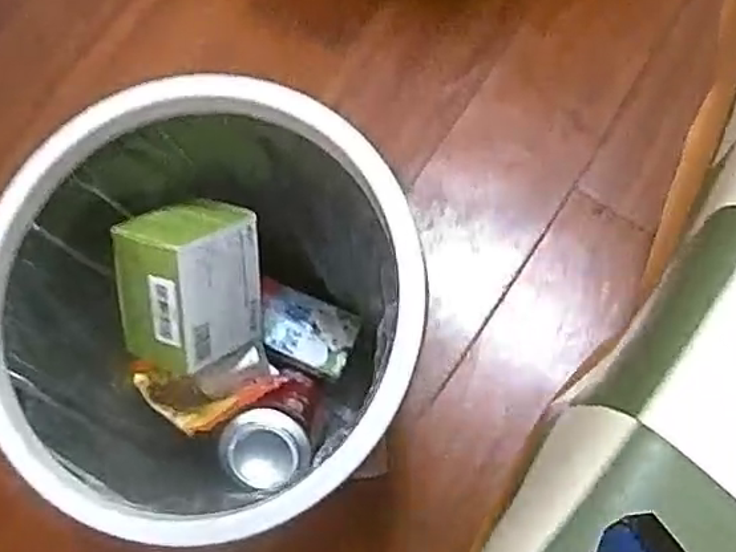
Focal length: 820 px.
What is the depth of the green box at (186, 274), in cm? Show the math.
True size ≈ 10.7 cm
Edges: (182, 203), (193, 372)
Size in the image = √((193 - 182)² + (372 - 203)²) = 169 px
Distance = focal length · true size / size in the image = 820 · 10.7 / 169 = 51.9 cm
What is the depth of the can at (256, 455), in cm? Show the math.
True size ≈ 5.9 cm
Edges: (234, 478), (294, 418)
Size in the image = √((294 - 234)² + (478 - 418)²) = 85 px
Distance = focal length · true size / size in the image = 820 · 5.9 / 85 = 56.9 cm
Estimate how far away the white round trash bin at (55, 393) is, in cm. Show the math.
True size ≈ 25.1 cm
Edges: (195, 76), (195, 546)
Size in the image = 546 - 76 = 470 px
Distance = focal length · true size / size in the image = 820 · 25.1 / 470 = 43.8 cm
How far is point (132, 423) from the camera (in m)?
0.559
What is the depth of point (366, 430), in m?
0.380
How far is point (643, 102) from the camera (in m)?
0.668
